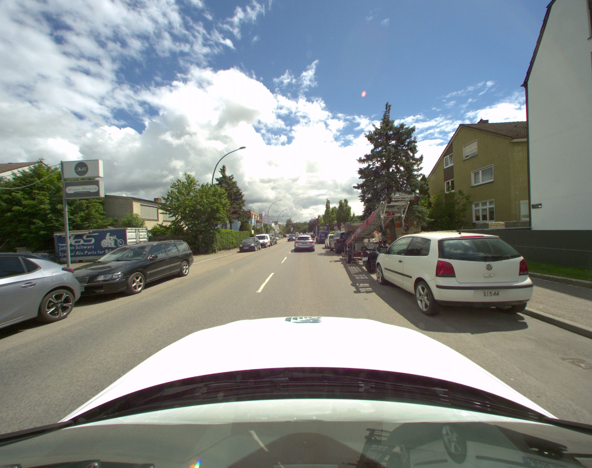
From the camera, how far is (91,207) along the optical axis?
2175 cm

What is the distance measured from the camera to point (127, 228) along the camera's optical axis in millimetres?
20405

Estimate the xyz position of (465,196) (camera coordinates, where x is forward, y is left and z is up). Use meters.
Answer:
(18.54, -13.82, 3.01)

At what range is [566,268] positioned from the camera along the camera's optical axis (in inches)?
241

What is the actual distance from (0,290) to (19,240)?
2481 cm

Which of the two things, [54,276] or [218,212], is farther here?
[218,212]

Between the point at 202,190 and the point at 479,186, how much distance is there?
25.6m

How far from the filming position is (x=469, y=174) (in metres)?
20.5

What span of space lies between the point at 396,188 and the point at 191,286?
18421mm

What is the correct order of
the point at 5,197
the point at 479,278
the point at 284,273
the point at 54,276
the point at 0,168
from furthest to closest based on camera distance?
the point at 0,168
the point at 5,197
the point at 284,273
the point at 54,276
the point at 479,278

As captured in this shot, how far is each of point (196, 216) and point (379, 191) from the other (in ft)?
56.4

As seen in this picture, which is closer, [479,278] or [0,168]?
[479,278]

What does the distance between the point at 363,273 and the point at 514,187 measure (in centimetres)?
1654

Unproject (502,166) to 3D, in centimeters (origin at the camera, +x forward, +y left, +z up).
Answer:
(1717, -1567, 503)

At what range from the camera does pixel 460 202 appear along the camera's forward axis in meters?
21.7

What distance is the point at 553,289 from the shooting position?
482 cm

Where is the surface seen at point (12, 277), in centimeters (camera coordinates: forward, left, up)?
(377, 489, -75)

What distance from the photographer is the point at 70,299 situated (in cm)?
464

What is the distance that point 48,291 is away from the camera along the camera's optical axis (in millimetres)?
4275

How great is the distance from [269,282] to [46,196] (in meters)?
25.1

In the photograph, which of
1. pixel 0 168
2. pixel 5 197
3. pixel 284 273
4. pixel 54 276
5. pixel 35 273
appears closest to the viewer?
pixel 35 273

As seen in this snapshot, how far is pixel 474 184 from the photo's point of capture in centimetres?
2005

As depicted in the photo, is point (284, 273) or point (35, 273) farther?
point (284, 273)
